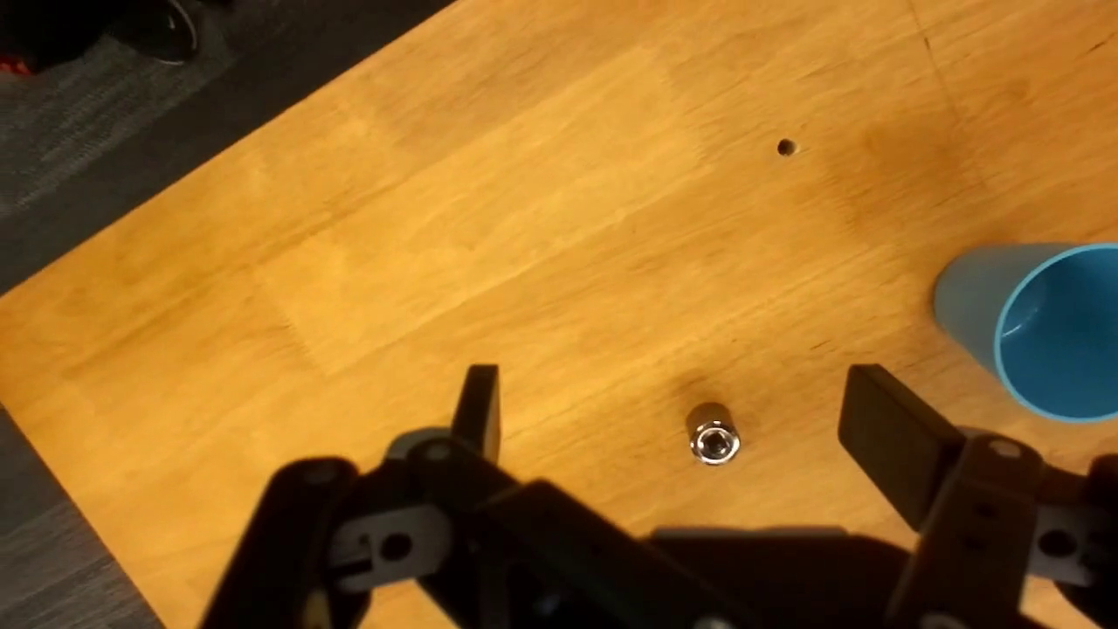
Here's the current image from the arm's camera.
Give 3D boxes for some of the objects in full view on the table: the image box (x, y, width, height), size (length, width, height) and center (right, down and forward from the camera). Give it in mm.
silver metal socket: [687, 403, 54, 63], [27, 26, 28], [87, 66, 365] mm

